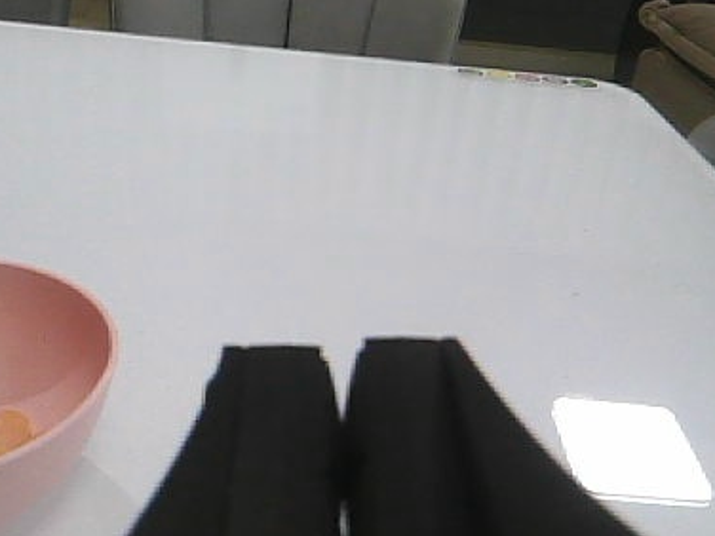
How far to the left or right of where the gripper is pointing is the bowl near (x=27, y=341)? 12.7 cm to the left
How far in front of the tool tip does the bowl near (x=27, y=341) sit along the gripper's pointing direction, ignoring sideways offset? 24.3 cm
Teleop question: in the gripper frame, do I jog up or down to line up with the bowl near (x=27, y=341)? down
